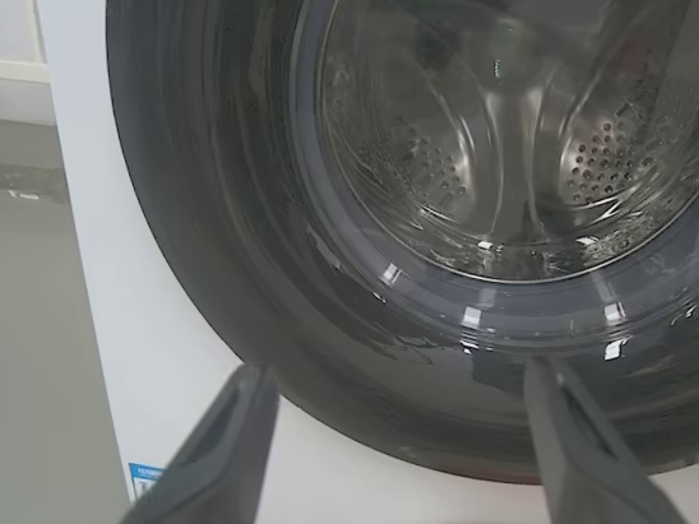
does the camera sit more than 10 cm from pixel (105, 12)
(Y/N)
Y.

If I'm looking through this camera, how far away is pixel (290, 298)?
Approx. 39.5 cm.

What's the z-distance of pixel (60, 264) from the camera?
Approx. 106.2 cm.

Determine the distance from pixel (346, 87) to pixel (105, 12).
Approx. 14.0 cm.

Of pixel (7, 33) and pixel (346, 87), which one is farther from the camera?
Pixel (7, 33).

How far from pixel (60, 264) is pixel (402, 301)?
Approx. 82.2 cm.

